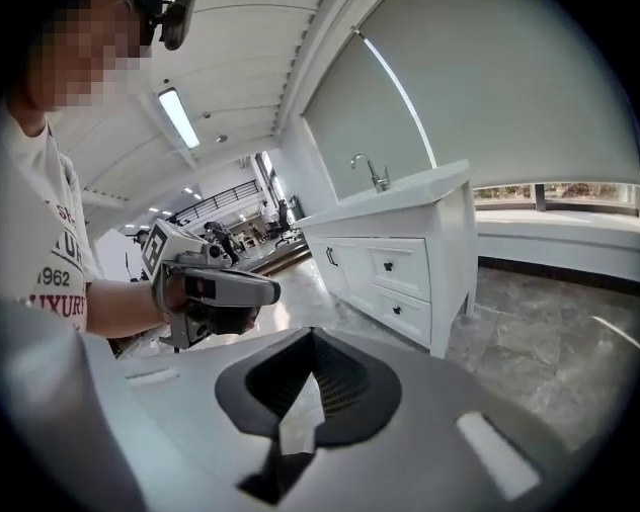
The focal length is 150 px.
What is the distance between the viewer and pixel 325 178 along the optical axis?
106.50 inches

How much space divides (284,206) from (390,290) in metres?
4.078

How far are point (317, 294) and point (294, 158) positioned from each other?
2.996 metres

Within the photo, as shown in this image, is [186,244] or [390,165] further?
[390,165]

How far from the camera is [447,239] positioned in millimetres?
356

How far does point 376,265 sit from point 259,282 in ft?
1.877

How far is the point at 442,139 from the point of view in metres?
0.970

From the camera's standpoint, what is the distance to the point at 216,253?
205mm

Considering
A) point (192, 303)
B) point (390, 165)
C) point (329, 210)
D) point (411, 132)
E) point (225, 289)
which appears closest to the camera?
point (225, 289)

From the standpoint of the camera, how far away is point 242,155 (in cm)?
297.5

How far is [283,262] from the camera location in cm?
325.6

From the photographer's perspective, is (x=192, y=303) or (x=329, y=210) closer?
(x=192, y=303)

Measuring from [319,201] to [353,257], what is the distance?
2.599 meters

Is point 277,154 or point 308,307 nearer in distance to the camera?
point 308,307

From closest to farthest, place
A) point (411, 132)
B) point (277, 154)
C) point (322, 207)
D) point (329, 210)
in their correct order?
point (329, 210) → point (411, 132) → point (322, 207) → point (277, 154)

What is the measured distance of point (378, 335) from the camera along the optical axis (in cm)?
90.3

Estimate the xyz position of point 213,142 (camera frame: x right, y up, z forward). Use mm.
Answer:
(-2172, 2332, 2290)

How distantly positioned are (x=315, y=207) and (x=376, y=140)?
1.985 metres

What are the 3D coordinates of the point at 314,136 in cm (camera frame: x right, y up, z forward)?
(-9.3, 221.3, 238.9)

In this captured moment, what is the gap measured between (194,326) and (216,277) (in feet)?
0.291

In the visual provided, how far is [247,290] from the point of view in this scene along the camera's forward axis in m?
0.141

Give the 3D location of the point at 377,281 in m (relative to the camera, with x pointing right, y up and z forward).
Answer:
(0.262, -0.119, 0.674)

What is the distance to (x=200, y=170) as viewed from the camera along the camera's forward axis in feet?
8.507
